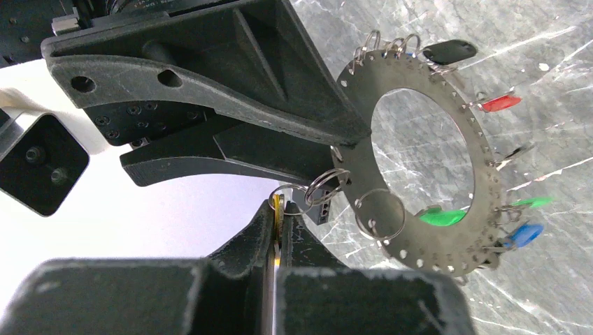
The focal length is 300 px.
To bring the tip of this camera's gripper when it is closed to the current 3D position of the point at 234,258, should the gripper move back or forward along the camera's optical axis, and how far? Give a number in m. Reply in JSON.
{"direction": "back", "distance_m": 0.072}

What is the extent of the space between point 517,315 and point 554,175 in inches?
6.18

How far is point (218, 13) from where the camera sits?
0.129m

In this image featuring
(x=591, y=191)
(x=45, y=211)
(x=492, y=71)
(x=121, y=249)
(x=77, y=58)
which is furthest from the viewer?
(x=121, y=249)

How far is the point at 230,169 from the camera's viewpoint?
16.2 centimetres

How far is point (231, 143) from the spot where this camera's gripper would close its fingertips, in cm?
4.4

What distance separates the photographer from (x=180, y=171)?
168 millimetres

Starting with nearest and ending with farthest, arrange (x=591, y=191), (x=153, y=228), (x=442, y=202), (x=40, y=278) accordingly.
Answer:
(x=40, y=278) < (x=591, y=191) < (x=442, y=202) < (x=153, y=228)

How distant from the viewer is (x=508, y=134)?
11.43 inches

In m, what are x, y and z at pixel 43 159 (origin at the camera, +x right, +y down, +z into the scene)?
(-0.124, -0.005, 0.147)

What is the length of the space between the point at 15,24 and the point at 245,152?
141mm

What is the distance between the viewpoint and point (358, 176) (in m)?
0.151

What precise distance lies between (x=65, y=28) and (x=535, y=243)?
38.5 cm

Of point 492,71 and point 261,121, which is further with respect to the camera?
point 492,71

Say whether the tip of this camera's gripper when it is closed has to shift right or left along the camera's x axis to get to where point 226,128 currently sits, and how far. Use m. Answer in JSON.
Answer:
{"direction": "left", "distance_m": 0.032}

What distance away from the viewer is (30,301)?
0.104 ft

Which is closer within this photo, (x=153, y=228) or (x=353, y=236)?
(x=353, y=236)

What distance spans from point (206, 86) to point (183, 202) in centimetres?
59.2

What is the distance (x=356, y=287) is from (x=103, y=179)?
706 mm

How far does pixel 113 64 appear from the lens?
0.112 m

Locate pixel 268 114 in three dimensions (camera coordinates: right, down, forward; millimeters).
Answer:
(-11, -21, 119)

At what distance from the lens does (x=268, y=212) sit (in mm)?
119

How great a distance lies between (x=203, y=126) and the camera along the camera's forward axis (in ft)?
0.552

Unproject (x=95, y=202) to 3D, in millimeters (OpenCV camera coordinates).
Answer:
(-395, 65, 591)

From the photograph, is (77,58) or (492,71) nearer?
(77,58)

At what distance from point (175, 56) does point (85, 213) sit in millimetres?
586

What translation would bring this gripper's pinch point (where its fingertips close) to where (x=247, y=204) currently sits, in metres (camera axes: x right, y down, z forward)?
(-0.109, 0.065, 0.570)
